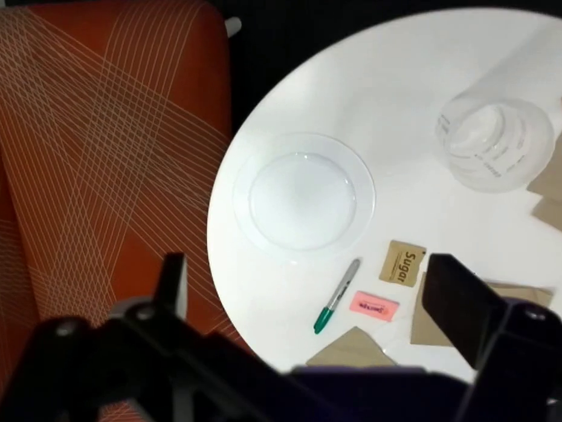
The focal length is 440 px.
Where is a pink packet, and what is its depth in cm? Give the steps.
Location: (374, 306)
Edge pixels: (352, 299), (395, 312)
Size in the image = √((395 − 352)² + (312 − 299)²) = 45 px
Real size ≈ 6.3 cm
Distance from the camera = focal length × real size / size in the image = 440 × 6.3 / 45 = 61.6 cm
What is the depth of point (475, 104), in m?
0.51
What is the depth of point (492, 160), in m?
0.47
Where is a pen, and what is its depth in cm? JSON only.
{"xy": [338, 294], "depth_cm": 64.3}
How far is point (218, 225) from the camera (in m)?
0.63
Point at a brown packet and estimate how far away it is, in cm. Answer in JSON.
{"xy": [402, 263], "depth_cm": 60.8}
